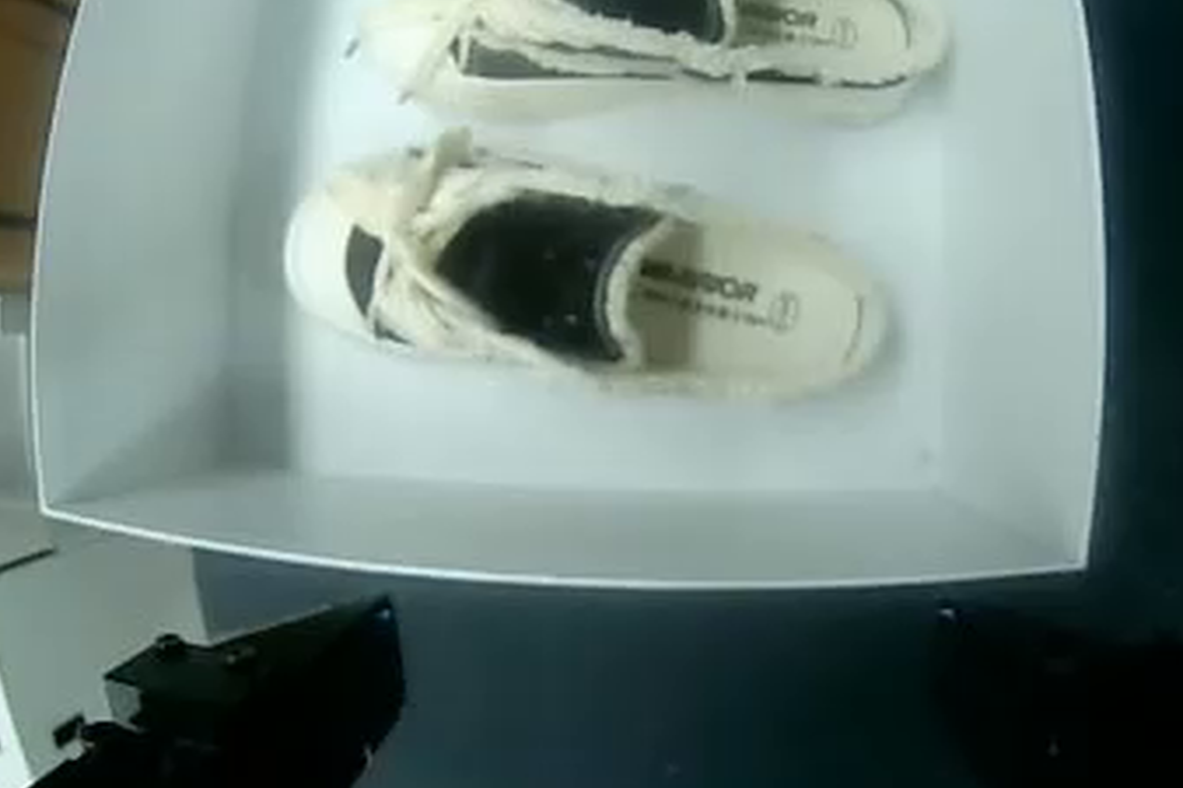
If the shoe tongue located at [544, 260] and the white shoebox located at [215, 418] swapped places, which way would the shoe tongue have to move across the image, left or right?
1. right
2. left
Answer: 2. left
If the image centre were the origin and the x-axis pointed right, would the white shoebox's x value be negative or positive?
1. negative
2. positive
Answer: 1. negative
